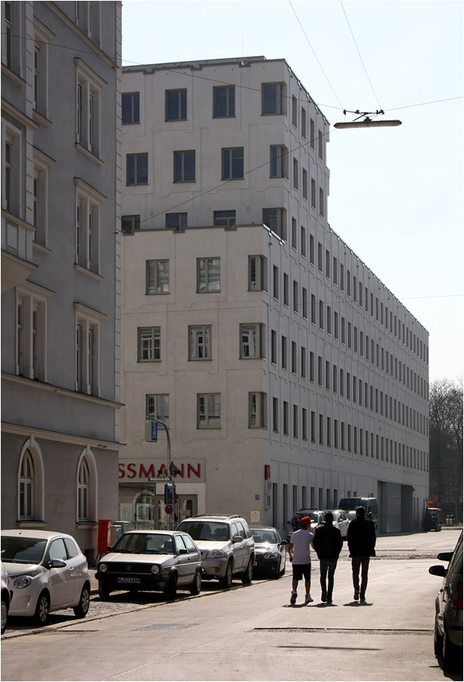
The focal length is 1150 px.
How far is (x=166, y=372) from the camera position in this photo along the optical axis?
59.6 meters

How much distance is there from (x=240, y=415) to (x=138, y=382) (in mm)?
5643

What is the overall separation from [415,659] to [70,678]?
13.4 feet

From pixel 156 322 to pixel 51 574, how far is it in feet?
137

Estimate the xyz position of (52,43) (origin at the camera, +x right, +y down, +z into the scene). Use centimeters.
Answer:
(-489, -812, 3148)

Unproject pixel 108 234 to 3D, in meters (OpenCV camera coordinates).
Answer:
(-3.84, -3.31, 35.91)

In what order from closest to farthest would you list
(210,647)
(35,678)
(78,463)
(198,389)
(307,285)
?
(35,678) → (210,647) → (78,463) → (198,389) → (307,285)

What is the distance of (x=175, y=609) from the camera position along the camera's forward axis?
22594 millimetres

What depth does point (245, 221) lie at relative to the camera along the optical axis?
64188 millimetres

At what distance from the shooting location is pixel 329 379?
253 feet

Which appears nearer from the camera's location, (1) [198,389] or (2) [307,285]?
(1) [198,389]

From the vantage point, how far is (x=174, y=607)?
907 inches

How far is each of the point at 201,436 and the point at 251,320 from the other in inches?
254

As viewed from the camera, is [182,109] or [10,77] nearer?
[10,77]

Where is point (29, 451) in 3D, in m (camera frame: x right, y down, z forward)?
(-5.11, 2.78, 29.11)

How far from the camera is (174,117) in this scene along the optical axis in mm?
65938

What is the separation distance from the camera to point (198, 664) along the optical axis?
505 inches

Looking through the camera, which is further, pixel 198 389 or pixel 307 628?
pixel 198 389

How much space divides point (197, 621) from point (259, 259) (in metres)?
41.7

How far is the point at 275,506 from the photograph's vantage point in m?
60.9

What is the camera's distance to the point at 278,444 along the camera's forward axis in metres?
61.9

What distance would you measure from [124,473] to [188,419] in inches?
170

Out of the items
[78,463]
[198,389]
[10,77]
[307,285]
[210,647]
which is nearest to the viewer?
[210,647]
